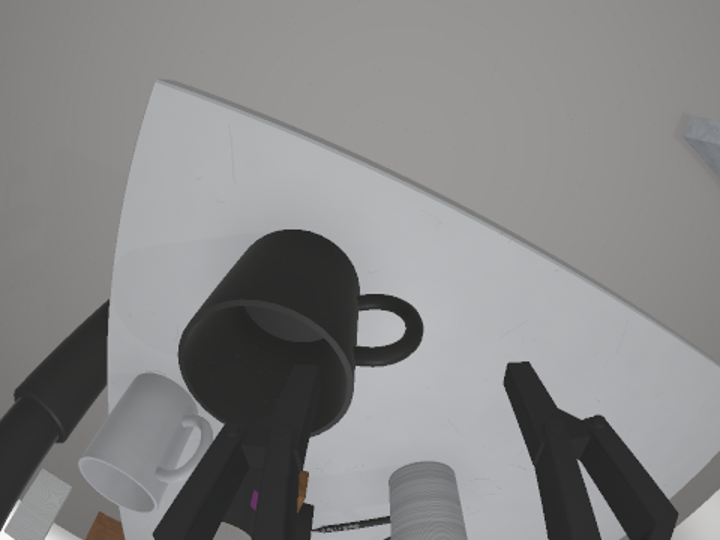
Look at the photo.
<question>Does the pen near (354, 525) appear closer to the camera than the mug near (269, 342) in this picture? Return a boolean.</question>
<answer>false</answer>
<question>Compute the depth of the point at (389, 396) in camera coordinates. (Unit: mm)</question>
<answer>~295 mm</answer>
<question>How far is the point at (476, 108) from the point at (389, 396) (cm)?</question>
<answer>~99.5 cm</answer>
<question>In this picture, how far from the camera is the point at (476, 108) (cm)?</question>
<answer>~102.9 cm</answer>
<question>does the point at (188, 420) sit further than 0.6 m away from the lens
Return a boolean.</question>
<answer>false</answer>
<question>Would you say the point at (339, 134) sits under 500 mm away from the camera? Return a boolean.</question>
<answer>false</answer>
